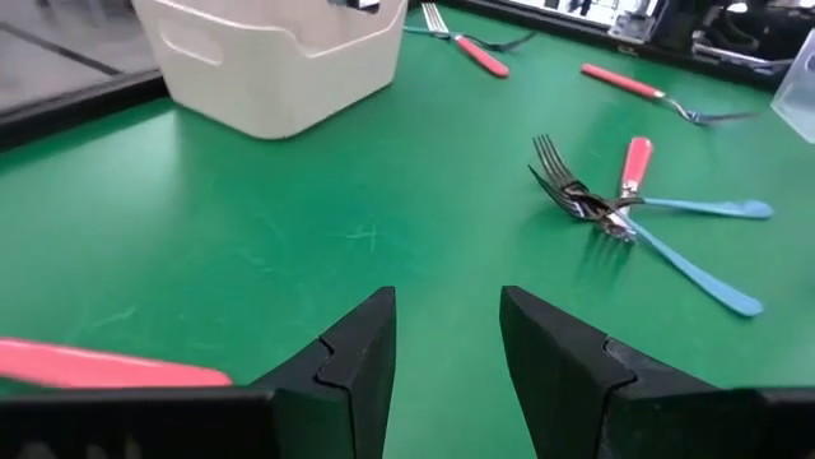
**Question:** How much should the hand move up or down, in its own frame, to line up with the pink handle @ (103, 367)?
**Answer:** 45mm down

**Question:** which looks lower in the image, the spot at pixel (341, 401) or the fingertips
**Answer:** The spot at pixel (341, 401)

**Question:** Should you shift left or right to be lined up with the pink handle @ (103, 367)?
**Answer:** Left

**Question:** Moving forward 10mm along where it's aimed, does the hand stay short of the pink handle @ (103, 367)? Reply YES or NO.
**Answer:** YES

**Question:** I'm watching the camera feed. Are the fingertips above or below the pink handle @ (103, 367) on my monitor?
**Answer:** Above

